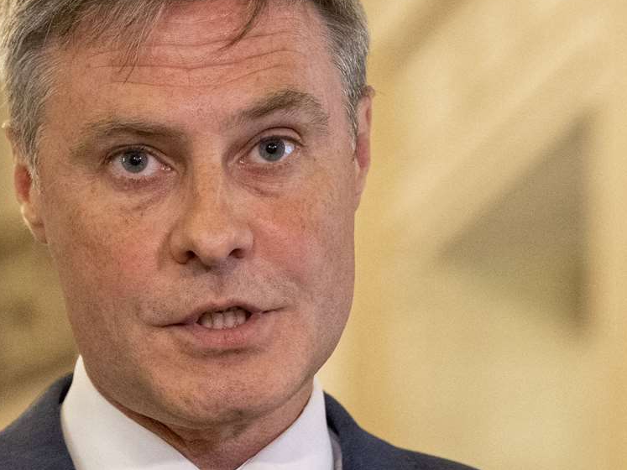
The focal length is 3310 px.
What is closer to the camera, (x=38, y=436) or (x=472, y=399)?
(x=38, y=436)

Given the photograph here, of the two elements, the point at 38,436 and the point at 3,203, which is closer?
the point at 38,436

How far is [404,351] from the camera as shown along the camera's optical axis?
578 inches

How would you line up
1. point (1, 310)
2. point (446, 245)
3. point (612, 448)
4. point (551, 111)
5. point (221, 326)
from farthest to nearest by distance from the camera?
point (1, 310)
point (446, 245)
point (551, 111)
point (612, 448)
point (221, 326)

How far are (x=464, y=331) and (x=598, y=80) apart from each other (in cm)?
452

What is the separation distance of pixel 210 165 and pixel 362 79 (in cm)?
58

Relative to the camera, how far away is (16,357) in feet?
67.9

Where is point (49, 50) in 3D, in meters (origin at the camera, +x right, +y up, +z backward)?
(-0.29, 0.20, -3.64)

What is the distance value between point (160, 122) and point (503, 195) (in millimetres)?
9405

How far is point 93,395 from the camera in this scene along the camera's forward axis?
379 centimetres

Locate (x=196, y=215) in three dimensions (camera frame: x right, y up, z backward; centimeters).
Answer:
(-12, 2, -330)

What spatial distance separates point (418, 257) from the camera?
14508mm

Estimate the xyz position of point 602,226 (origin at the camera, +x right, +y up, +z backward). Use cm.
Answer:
(85, 3, -974)

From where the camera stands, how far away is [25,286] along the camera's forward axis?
2143 centimetres

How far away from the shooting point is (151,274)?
338 cm

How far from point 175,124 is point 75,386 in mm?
612

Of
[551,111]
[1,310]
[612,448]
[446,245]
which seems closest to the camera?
[612,448]

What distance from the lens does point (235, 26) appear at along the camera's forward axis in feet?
11.5

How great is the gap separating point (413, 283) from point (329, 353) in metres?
11.1

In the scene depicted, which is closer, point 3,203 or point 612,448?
point 612,448

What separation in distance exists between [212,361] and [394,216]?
1148 centimetres

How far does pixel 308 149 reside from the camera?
3.54 meters

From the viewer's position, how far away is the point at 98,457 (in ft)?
12.2
